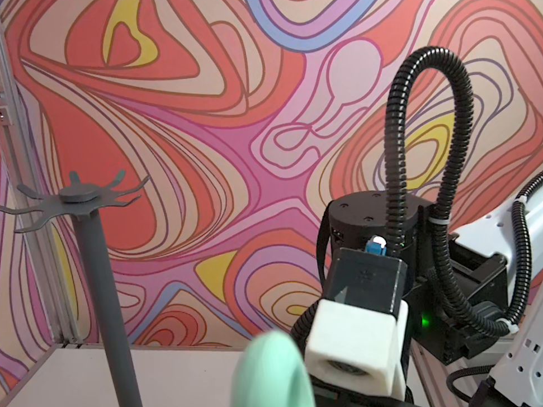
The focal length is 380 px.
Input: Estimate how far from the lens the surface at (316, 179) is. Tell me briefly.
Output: The distance from the camera to the surface at (316, 179) is 26.8 inches.
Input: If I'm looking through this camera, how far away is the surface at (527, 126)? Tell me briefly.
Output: The depth of the surface at (527, 126) is 24.6 inches.
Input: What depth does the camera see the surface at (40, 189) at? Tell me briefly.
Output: The z-distance from the camera to the surface at (40, 189) is 29.4 inches.
